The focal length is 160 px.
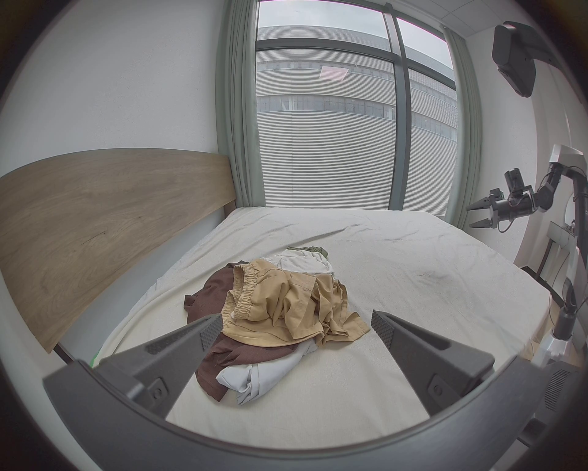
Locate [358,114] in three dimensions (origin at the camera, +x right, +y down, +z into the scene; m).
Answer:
(0.607, -1.142, 1.201)

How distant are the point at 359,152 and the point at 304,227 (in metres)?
1.005

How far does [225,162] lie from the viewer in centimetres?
115.3

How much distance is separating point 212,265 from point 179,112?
870 mm

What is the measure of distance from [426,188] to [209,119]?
213.5 cm

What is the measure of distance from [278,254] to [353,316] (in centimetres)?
37.3

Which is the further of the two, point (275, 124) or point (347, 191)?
point (347, 191)

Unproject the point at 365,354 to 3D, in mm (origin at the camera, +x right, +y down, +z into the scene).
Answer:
(157, 261, 280)

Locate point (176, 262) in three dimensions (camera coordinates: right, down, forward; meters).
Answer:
(-0.504, 0.114, 0.579)

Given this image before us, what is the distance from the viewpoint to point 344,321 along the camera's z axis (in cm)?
35.8

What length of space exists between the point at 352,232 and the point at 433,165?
1.394 metres

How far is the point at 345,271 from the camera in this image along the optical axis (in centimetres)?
55.7

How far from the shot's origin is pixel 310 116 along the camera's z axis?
1224 millimetres

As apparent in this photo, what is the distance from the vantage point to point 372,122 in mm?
1227

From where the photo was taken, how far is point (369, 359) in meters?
0.268

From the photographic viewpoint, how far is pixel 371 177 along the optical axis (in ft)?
4.690

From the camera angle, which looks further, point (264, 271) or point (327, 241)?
point (327, 241)

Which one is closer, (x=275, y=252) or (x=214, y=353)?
(x=214, y=353)

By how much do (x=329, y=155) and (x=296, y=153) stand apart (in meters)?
0.310

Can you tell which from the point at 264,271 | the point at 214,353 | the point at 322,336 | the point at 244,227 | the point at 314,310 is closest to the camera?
the point at 214,353

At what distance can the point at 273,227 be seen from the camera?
3.076ft

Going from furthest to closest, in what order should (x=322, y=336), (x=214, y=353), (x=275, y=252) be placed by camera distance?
(x=275, y=252), (x=322, y=336), (x=214, y=353)

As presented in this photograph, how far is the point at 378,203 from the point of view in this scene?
1.530 m
